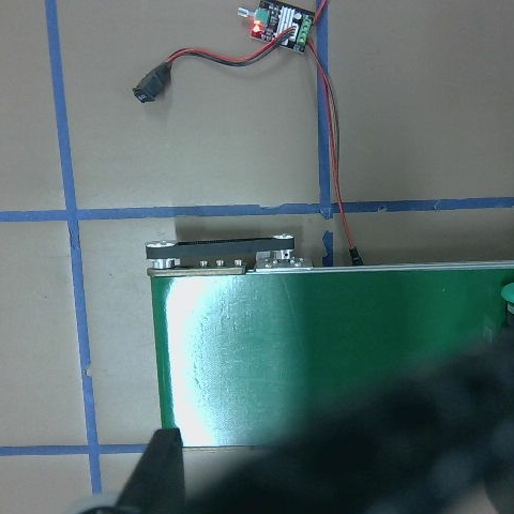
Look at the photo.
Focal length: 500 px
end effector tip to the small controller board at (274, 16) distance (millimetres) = 388
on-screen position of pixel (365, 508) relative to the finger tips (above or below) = below
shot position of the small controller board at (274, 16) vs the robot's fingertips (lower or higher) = higher
